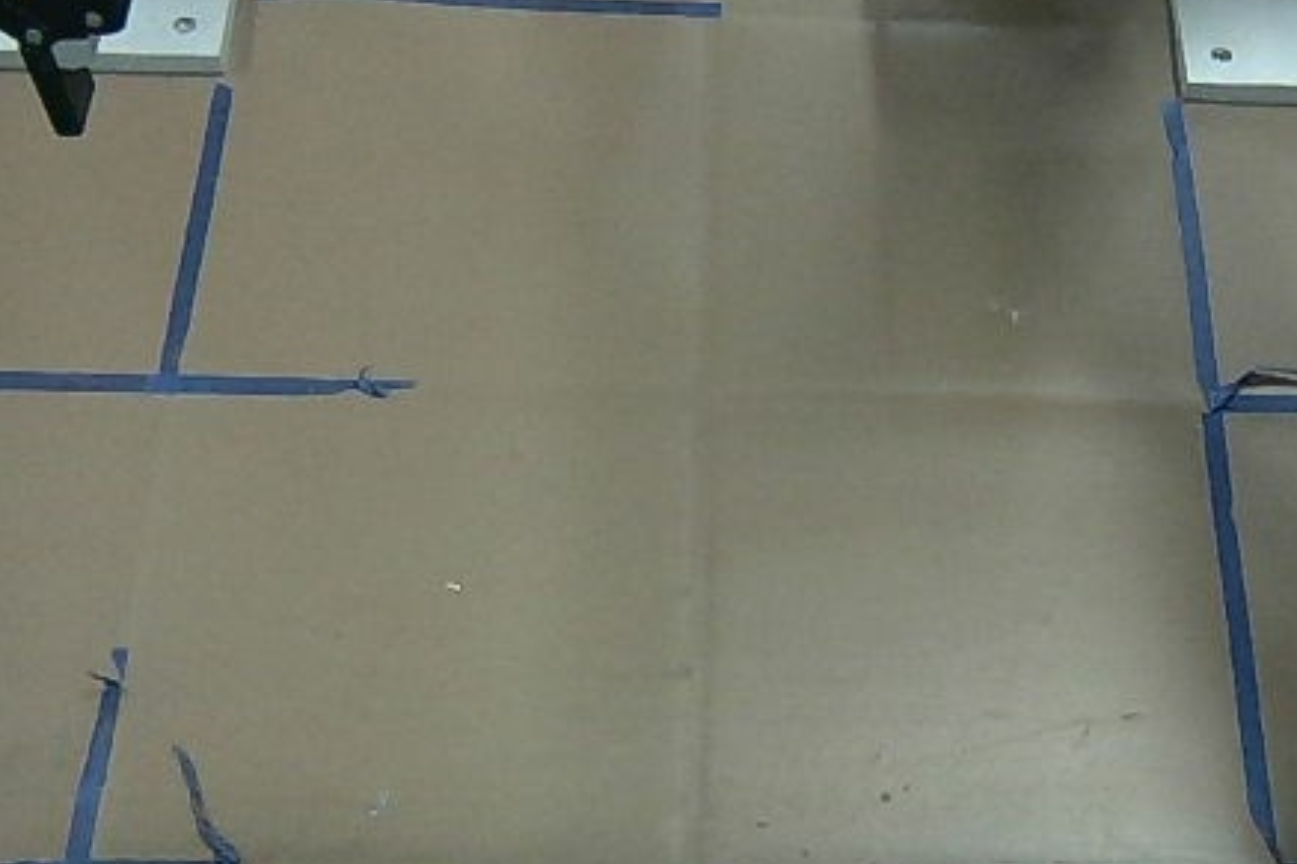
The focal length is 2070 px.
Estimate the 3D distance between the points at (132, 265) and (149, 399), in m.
0.081
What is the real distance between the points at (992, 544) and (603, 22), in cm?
36.9
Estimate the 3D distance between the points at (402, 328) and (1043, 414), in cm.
30.8
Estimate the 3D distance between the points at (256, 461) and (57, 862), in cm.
20.3
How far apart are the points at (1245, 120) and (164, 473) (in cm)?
56.8
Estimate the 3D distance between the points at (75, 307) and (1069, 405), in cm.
47.6
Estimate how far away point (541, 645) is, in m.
0.903
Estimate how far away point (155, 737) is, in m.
0.874
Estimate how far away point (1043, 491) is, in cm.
95.4
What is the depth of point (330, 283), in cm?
99.4
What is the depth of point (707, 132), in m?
1.051
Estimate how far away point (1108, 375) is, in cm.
99.1
